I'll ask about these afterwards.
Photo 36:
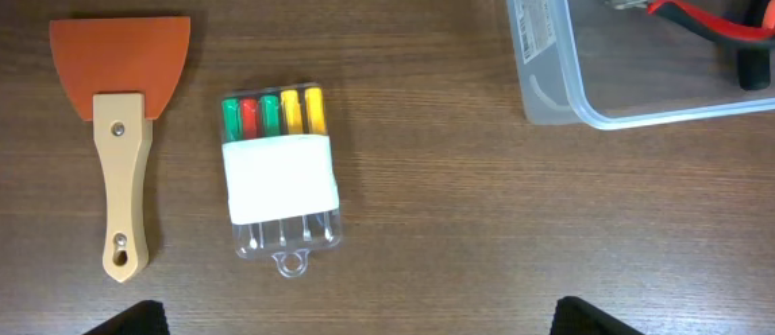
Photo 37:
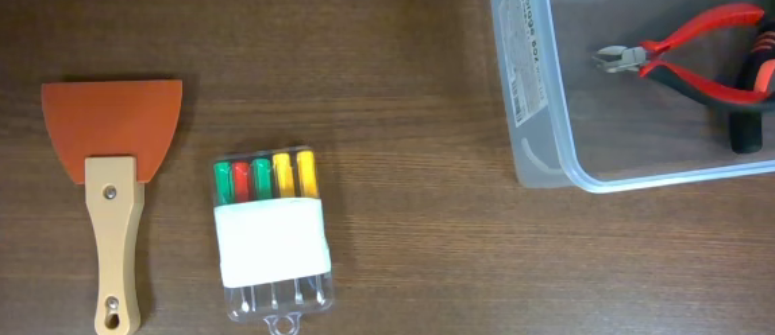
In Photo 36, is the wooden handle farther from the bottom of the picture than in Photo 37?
Yes
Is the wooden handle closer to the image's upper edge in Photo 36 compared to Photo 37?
Yes
